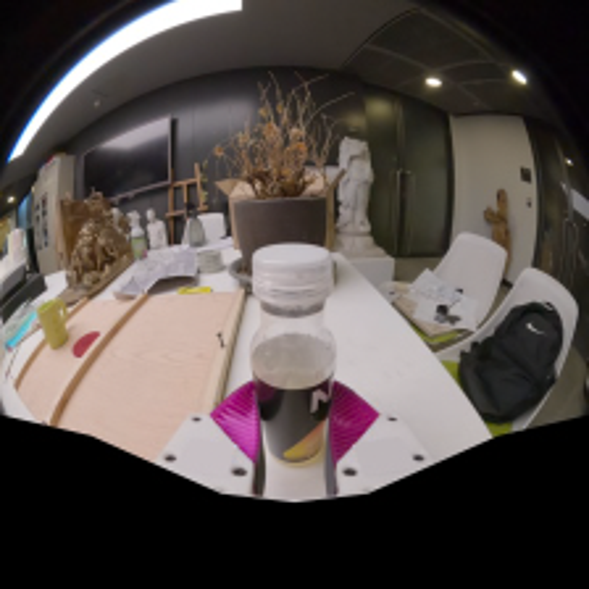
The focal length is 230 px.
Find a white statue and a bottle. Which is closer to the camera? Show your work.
White statue: at (156, 230), depth ~ 201.6 cm
Bottle: at (293, 353), depth ~ 9.8 cm
Comparison: 9.8 < 201.6
Closer: bottle
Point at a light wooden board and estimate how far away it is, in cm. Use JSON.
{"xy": [161, 364], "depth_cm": 29.3}
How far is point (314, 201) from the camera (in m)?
0.458
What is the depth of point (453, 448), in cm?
15.0
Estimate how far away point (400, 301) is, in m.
1.008
